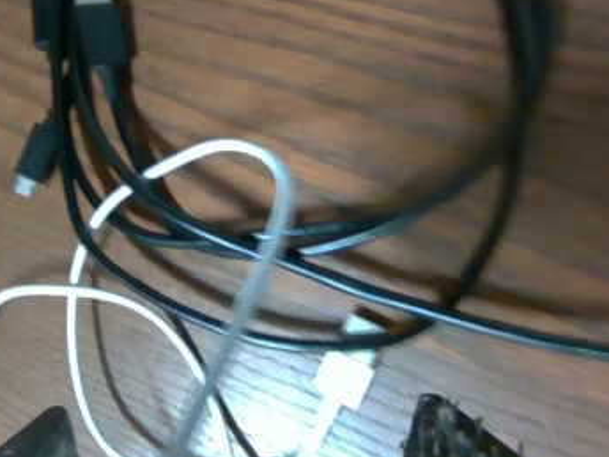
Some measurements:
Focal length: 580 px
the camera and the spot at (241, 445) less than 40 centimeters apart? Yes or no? Yes
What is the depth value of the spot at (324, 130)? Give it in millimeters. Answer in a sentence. The spot at (324, 130) has a depth from the camera of 183 millimeters.
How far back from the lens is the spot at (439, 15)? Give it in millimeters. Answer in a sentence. The spot at (439, 15) appears at a camera distance of 175 millimeters.
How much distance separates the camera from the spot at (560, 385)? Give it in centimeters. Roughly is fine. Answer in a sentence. The spot at (560, 385) lies at roughly 16 centimeters from the camera.
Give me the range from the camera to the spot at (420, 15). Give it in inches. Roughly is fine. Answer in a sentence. The camera sees the spot at (420, 15) at a depth of 7 inches.
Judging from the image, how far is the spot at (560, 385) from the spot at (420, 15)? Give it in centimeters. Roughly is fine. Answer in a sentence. Going straight from the spot at (560, 385) to the spot at (420, 15) covers 11 centimeters.
